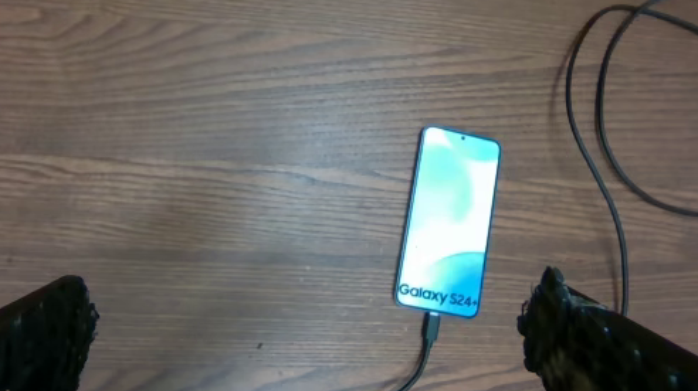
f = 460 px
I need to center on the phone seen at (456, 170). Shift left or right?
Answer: right
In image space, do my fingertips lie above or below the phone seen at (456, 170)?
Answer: below
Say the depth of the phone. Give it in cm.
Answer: 40.9
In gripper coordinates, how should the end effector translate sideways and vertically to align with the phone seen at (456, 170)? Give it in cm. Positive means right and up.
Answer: (12.3, -13.2)
